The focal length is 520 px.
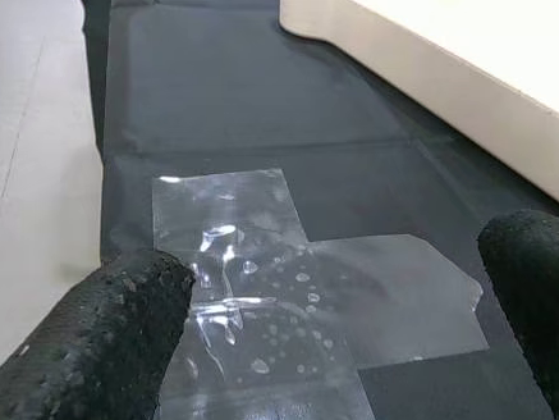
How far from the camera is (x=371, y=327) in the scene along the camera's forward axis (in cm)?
18.2

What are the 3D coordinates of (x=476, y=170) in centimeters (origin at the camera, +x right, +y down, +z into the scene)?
(10.1, -2.0, 25.9)

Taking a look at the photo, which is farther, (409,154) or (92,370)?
(409,154)

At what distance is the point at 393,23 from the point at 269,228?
16.5 centimetres

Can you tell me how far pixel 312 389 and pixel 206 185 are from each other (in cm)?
11.5

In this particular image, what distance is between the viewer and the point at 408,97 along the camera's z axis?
0.316 m

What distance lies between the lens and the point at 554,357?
76 mm

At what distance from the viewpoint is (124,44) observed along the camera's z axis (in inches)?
14.08

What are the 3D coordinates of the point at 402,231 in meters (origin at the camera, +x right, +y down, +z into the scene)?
(0.054, 0.009, 0.223)

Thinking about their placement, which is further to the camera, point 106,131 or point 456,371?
point 106,131

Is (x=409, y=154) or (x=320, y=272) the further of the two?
(x=409, y=154)

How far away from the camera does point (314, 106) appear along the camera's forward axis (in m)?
0.306

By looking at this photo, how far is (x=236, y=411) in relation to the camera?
154mm

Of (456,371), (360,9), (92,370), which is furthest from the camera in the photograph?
(360,9)

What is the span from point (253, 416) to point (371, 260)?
0.082 m

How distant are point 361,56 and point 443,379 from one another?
236 mm

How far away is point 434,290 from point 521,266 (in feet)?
0.376

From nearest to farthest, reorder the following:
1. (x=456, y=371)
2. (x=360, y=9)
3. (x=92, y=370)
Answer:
(x=92, y=370), (x=456, y=371), (x=360, y=9)

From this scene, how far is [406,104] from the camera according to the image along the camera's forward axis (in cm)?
31.0

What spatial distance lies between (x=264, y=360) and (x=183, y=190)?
0.100 m

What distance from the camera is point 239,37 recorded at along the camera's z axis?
375 millimetres

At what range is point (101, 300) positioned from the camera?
7.5cm

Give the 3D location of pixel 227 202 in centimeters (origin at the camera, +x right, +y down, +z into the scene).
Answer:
(-2.3, -0.3, 23.5)
